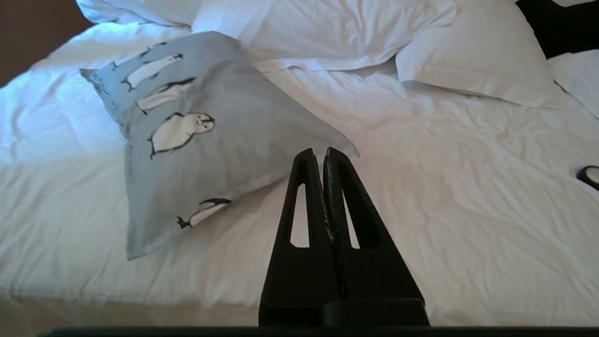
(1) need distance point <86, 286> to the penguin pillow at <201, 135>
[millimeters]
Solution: 292mm.
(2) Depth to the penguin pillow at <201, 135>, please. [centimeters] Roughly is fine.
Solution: 46cm.
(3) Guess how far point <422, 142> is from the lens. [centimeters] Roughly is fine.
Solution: 68cm.
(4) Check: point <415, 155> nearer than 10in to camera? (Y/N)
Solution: N.
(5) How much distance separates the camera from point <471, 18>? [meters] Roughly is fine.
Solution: 0.80m.
